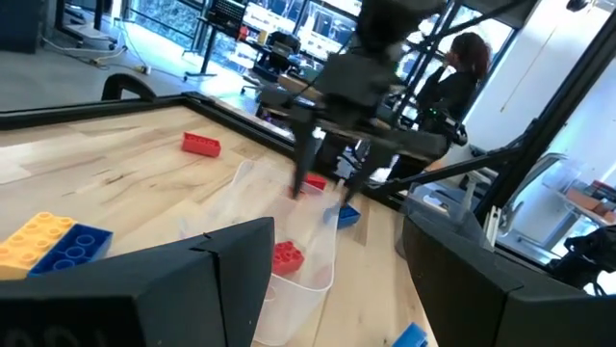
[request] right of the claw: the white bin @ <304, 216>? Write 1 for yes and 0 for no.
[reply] 0
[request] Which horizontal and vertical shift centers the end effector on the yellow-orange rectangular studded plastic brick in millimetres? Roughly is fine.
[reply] It needs 239 mm to the left and 80 mm down.
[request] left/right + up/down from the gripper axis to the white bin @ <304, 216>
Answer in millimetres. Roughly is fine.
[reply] In the gripper's own frame, pointing the fingers straight at the white bin @ <304, 216> calls for a shift of 22 mm to the left and 178 mm down.
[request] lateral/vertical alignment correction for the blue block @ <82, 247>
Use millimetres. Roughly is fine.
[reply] 206 mm to the left and 91 mm down, roughly.
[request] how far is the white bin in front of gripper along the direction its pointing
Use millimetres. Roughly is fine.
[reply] 357 mm from the fingertips.
